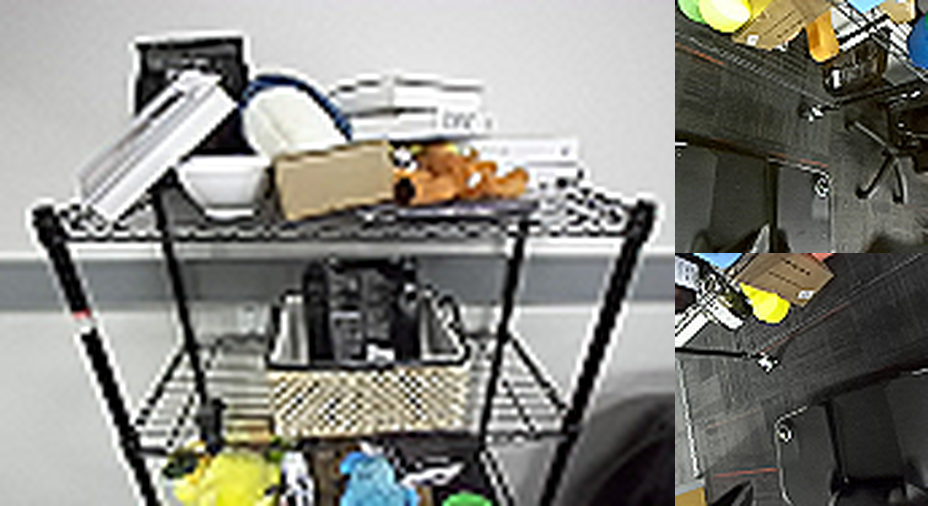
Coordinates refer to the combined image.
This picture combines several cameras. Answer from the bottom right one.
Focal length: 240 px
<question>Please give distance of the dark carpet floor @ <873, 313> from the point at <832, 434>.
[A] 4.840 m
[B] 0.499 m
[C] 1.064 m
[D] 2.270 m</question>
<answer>B</answer>
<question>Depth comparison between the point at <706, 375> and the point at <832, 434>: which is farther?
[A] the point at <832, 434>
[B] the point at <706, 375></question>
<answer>B</answer>
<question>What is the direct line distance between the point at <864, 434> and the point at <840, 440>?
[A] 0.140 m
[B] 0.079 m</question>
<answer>B</answer>
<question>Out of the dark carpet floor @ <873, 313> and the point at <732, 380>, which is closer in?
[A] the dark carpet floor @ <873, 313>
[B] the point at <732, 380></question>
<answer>A</answer>
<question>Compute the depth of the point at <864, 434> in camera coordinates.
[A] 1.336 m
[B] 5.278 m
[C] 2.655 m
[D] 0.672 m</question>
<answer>D</answer>
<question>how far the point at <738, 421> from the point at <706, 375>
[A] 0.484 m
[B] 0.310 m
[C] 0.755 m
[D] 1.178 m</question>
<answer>A</answer>
